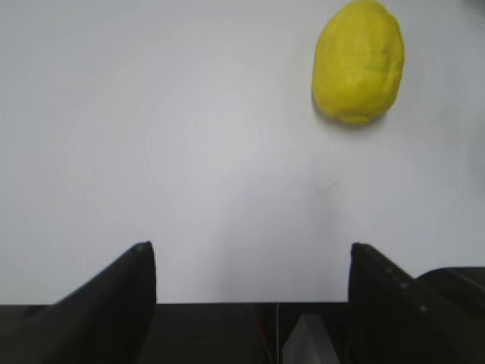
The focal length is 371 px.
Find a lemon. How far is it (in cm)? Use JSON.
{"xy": [358, 61], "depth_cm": 22.8}
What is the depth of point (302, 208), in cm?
29.2
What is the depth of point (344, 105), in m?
0.244
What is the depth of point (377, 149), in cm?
28.9
